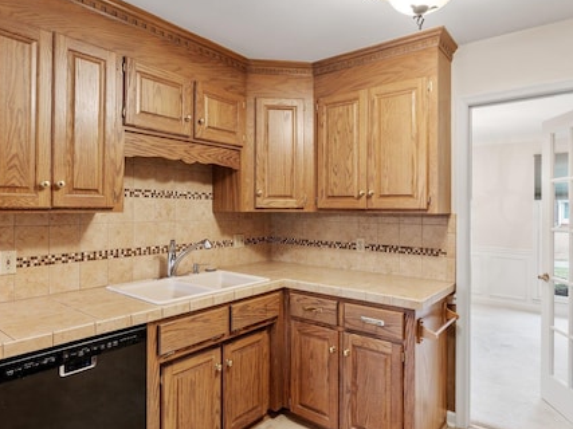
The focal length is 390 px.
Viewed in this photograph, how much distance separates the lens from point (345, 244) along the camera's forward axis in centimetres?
310

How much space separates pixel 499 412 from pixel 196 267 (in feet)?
7.51

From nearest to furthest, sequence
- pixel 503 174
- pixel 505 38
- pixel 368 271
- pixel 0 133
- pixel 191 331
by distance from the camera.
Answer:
pixel 0 133, pixel 191 331, pixel 505 38, pixel 368 271, pixel 503 174

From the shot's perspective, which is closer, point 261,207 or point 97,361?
point 97,361

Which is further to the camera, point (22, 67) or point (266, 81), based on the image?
point (266, 81)

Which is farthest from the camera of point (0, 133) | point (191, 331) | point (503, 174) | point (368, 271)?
point (503, 174)

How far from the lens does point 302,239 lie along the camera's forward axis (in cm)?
335

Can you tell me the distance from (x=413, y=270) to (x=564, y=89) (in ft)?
4.55

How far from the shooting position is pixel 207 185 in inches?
117

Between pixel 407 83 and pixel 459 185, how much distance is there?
730mm

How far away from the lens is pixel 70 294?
2082 millimetres

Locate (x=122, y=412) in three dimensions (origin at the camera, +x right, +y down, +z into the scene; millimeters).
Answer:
(-714, 859, 1718)

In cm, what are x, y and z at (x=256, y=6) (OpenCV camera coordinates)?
(-16, -109, 202)

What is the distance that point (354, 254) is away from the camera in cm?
305

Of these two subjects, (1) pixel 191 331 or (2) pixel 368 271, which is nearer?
(1) pixel 191 331

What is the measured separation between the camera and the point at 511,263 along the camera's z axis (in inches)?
222

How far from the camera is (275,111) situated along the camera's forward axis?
9.37ft

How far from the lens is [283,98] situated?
2.87 meters

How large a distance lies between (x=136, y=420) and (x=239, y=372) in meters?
0.67

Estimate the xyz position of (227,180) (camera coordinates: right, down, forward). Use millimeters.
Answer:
(-438, -254, 2887)

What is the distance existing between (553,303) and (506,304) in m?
3.21

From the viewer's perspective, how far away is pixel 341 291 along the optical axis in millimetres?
2322

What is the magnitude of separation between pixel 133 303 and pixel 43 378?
53 centimetres
